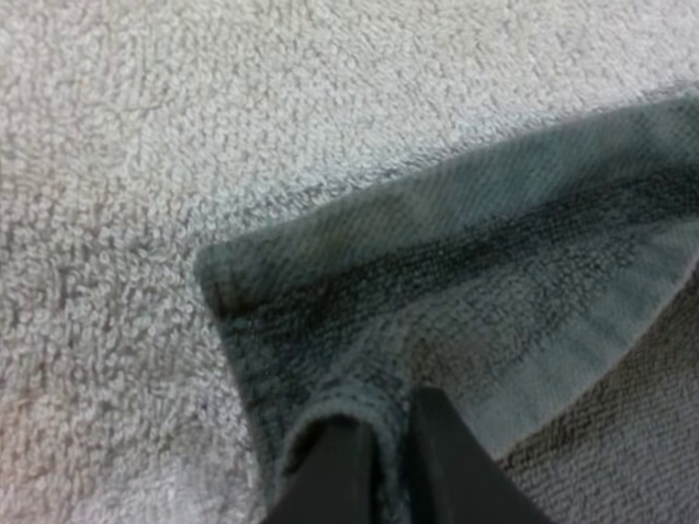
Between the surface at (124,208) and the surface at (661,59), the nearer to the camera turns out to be the surface at (124,208).
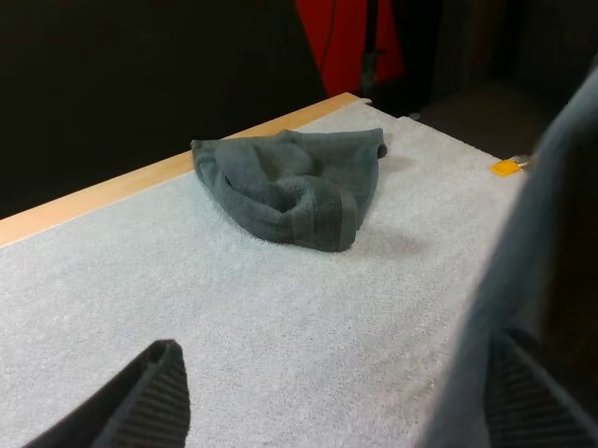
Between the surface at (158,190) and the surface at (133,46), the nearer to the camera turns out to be the surface at (158,190).
